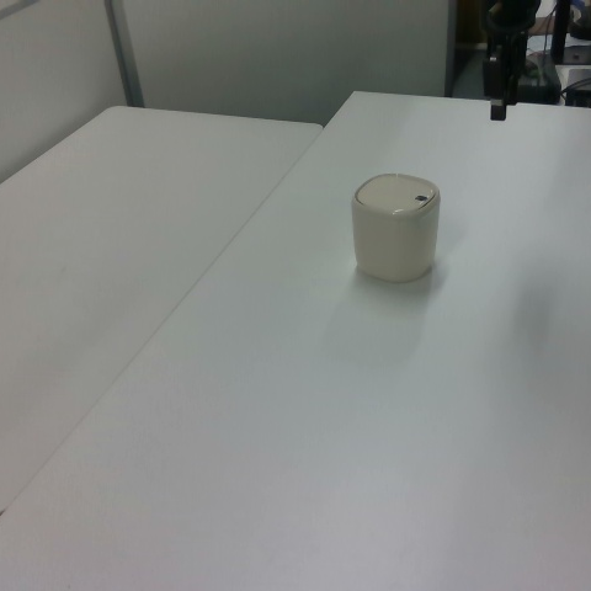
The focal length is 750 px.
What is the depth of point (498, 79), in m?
1.023
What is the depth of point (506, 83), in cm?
105.3
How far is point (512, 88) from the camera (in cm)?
111.6
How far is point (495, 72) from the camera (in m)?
1.017
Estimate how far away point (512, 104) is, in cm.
113.0
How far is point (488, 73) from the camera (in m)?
1.023
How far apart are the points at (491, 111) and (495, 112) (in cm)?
0.6
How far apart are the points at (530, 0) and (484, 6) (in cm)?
5.9
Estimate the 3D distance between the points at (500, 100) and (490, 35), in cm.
9.2
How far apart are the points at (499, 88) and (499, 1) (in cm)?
11.2
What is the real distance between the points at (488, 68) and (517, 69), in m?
0.096
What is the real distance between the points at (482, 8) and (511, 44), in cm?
6.8
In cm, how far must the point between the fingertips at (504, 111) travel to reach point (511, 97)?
2.9
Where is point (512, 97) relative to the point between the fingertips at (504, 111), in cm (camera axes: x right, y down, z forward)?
1.6, -2.3, 1.0
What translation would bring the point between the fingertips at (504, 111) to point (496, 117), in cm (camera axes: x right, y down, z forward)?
-1.9, 1.7, -3.3
